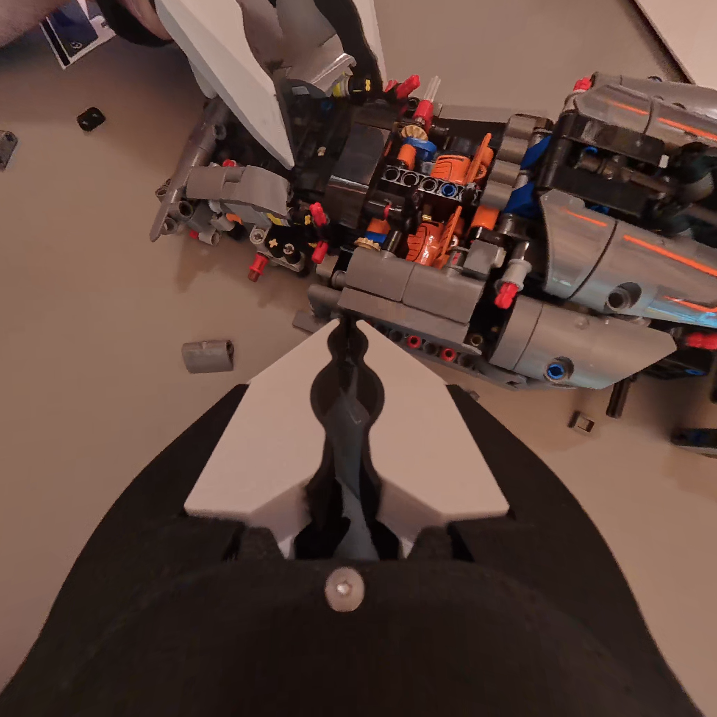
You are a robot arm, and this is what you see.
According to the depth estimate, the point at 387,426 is 0.08 metres from the camera.
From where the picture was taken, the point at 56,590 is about 0.16 metres away.
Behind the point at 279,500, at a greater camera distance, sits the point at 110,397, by 0.11 metres.
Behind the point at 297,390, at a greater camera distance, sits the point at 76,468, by 0.08 metres.
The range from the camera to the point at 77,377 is 0.18 metres.
